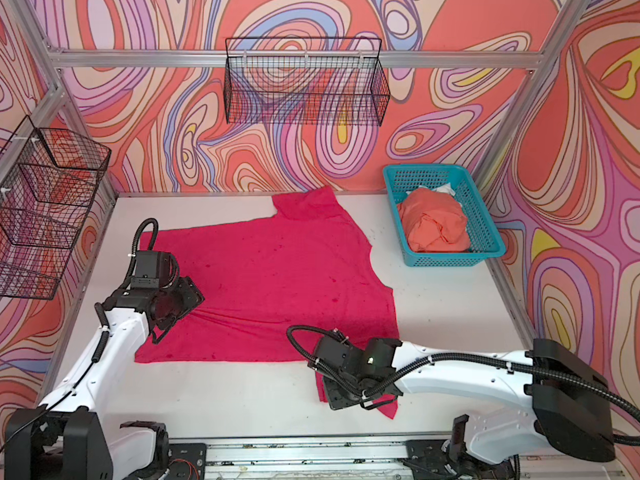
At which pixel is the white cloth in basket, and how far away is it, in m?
(449, 191), 1.201 m
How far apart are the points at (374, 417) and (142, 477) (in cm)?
47.0
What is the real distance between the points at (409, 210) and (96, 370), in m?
0.95
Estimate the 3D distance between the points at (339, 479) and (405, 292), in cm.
47.8
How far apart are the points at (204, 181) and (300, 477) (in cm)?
87.1
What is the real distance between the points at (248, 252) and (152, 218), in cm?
40.7
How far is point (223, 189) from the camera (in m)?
1.27
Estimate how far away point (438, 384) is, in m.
0.52
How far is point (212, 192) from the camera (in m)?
1.28
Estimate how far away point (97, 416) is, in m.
0.41
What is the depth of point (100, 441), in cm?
42.2
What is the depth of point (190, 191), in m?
1.27
